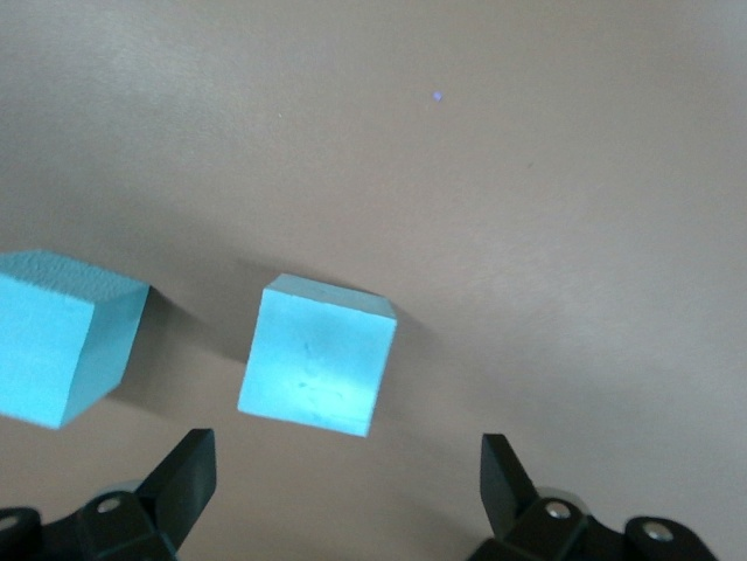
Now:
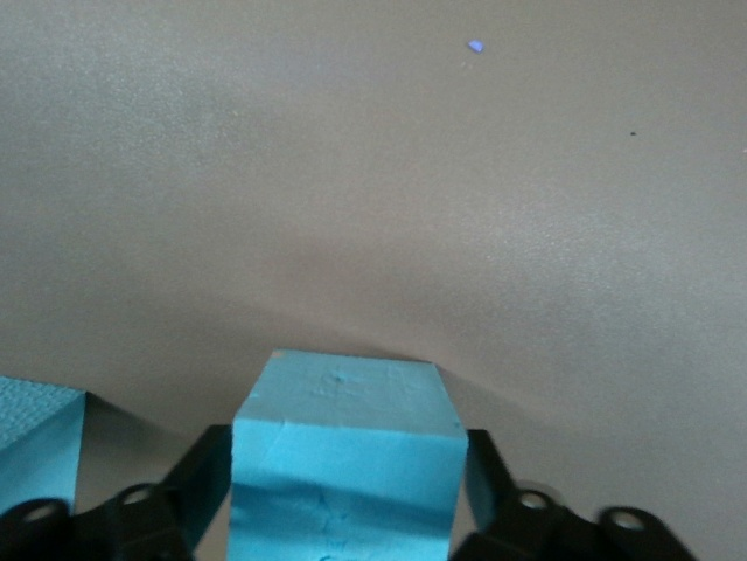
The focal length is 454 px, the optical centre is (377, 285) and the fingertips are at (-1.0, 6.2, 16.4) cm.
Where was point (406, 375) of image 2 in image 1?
[367, 297]
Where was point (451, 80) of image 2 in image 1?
[418, 115]
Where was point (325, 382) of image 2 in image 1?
[315, 289]
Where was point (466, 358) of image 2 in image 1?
[408, 297]
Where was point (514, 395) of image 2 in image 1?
[437, 327]
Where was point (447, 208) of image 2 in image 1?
[406, 196]
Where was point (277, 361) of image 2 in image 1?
[284, 277]
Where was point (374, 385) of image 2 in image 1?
[345, 297]
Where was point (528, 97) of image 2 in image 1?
[466, 133]
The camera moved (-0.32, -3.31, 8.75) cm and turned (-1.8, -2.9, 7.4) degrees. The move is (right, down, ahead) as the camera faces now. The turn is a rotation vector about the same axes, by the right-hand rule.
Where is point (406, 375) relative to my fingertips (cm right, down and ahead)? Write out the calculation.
Match in image 1: (367, 297)
Lens distortion: small
Corrected for the turn = (367, 297) rotated by (1.8, 2.9, -7.4) degrees = (391, 282)
Parallax in y = 282 - 375 = -93 px
Pixels from centre = 282 - 285 = -3 px
Depth = (focal length * move down - pixels from centre * move ahead) / parallax = (454 * (-3.31) - (-3) * 8.75) / (-93) = (-1502.74 - (-26.25)) / (-93) = -1476.49 / (-93) = 15.9 cm
Right of the camera = (x - centre x) * depth / focal length = (406 - 377) * 15.9 / 454 = 1.0 cm
Down from the camera = (y - centre y) * depth / focal length = (375 - 285) * 15.9 / 454 = 3.2 cm
Offset = (right, down, depth) - fingertips = (1.0, 3.2, 15.9) - (-1.0, 6.2, 16.4) = (2.0, -3.0, -0.5) cm
Would closing now pinch that exact spot? no
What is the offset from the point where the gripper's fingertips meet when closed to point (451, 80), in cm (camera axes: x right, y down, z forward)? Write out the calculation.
Match in image 1: (418, 115)
Lens distortion: small
Corrected for the turn = (418, 115) rotated by (1.8, 2.9, -7.4) degrees = (418, 92)
Parallax in x = 418 - 451 = -33 px
Pixels from centre = 418 - 377 = 41 px
Depth = (focal length * move right - pixels from centre * move ahead) / parallax = (454 * (-0.32) - 41 * 8.75) / (-33) = (-145.28 - 358.75) / (-33) = -504.03 / (-33) = 15.3 cm
Right of the camera = (x - centre x) * depth / focal length = (451 - 377) * 15.3 / 454 = 2.5 cm
Down from the camera = (y - centre y) * depth / focal length = (80 - 285) * 15.3 / 454 = -6.9 cm
Offset = (right, down, depth) - fingertips = (2.5, -6.9, 15.3) - (-1.0, 6.2, 16.4) = (3.5, -13.1, -1.1) cm
Would closing now pinch that exact spot? no
